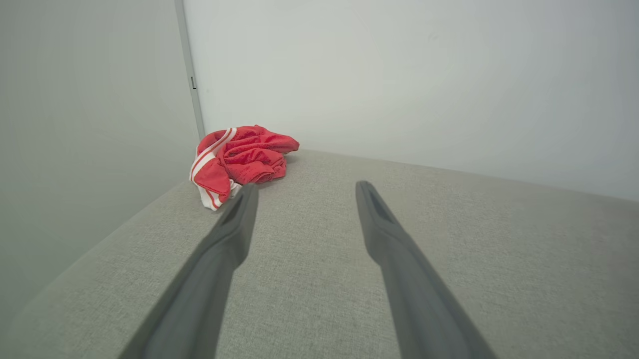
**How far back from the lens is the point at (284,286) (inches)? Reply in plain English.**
Looks like 9.4 inches.

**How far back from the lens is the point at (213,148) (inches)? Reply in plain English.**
Looks like 14.8 inches.

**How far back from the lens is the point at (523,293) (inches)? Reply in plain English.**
Looks like 9.1 inches.

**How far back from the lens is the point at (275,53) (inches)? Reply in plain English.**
Looks like 25.8 inches.

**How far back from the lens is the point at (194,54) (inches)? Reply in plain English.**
Looks like 27.9 inches.

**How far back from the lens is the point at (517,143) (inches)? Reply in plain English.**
Looks like 23.8 inches.

